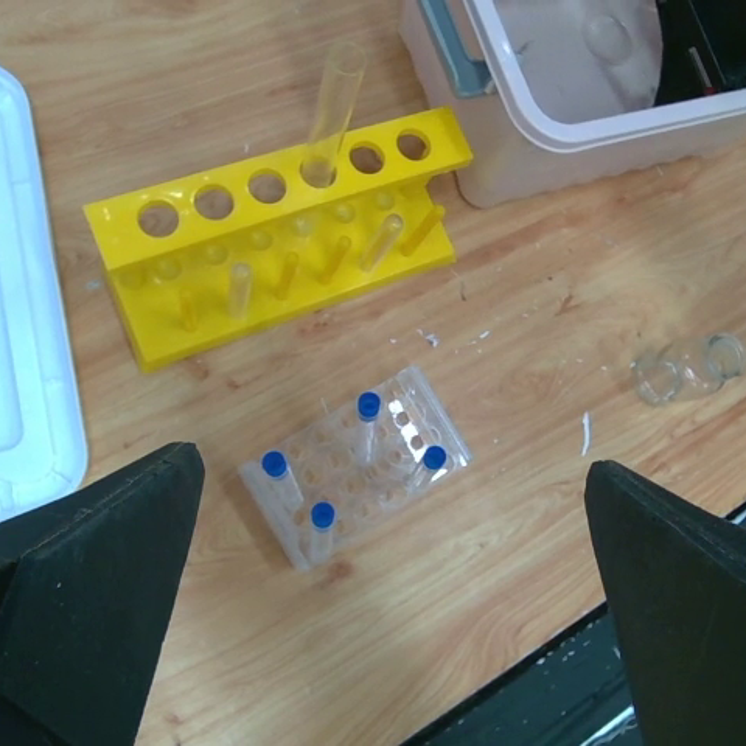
Should a rope on the yellow tube rack located at (x=237, y=218) be pulled rightwards to centre it in the frame?
(a) no (b) yes
(b)

If the right half of the photo were blacked out, could you still see the part of the yellow tube rack located at (x=237, y=218)?
(a) no (b) yes
(b)

